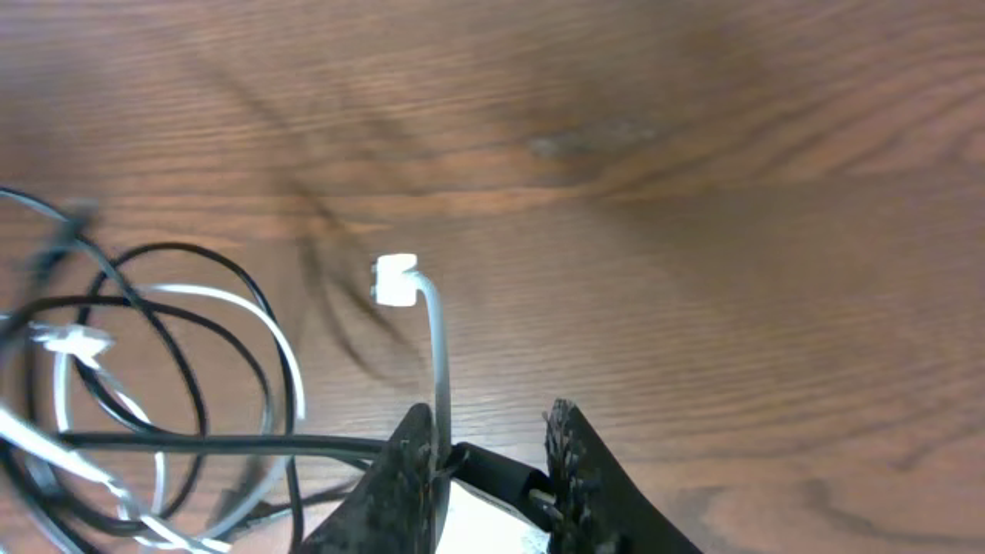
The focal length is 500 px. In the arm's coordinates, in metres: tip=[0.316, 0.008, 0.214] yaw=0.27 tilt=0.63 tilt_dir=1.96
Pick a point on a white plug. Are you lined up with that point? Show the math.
White plug: at (394, 297)
Spot straight below the gripper: (519, 400)
Gap right in the image: about -0.082 m
Gap up in the image: about 0.065 m
Image right, in the arm's axes = (cos(yaw), sin(yaw)) = (cos(0.27), sin(0.27)) = (0.964, 0.267)
Image up, in the arm's axes = (-sin(yaw), cos(yaw)) = (-0.267, 0.964)
Move = gap right * image right + gap up * image up = -0.082 * (0.964, 0.267) + 0.065 * (-0.267, 0.964) = (-0.096, 0.041) m
Target = tip + move = (0.316, 0.008) + (-0.096, 0.041) = (0.220, 0.049) m
Distance to move = sqrt((-0.096)^2 + 0.041^2) = 0.104 m
Lined up (within 0.02 m)? 0.104 >= 0.02, so no
